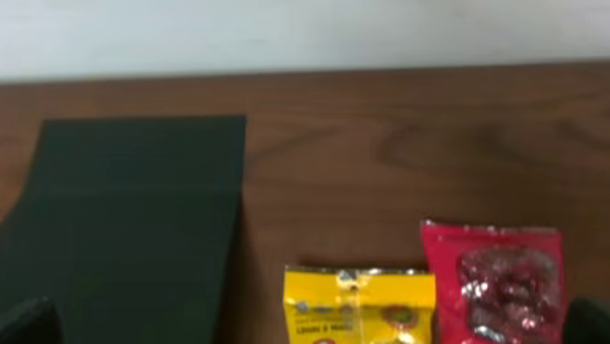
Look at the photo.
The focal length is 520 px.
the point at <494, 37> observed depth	49.5 cm
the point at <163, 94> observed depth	51.0 cm
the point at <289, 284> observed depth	39.7 cm
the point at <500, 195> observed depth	44.3 cm
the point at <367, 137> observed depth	47.5 cm
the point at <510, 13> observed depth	47.1 cm
